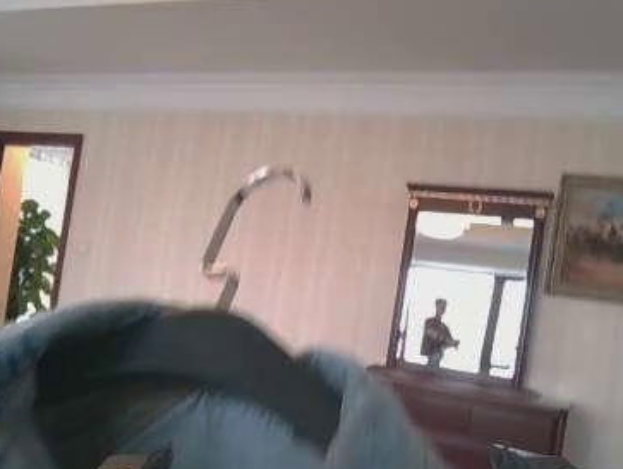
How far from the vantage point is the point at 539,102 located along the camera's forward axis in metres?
3.545

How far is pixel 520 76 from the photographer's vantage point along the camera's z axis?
3563 millimetres

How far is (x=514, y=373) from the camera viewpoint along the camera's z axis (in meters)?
3.337

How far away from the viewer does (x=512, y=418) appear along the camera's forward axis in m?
2.891

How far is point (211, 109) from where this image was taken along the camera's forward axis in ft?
14.084

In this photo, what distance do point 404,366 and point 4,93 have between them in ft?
11.572

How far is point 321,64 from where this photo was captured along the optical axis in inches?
150.07

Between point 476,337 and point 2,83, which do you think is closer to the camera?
point 476,337

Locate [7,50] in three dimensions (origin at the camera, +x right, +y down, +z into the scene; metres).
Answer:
(-1.891, -1.138, 4.264)

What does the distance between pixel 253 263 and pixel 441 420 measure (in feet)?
5.050

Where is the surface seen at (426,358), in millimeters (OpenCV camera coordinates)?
(607, 656, 3513)

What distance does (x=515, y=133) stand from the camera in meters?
3.568

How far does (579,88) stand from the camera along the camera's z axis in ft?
11.425

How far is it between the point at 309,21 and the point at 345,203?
3.379ft

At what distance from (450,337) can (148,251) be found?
1997 millimetres

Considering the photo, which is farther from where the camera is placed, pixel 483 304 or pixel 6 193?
pixel 6 193

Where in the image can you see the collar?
(189, 349)

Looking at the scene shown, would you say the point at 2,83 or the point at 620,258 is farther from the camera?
the point at 2,83
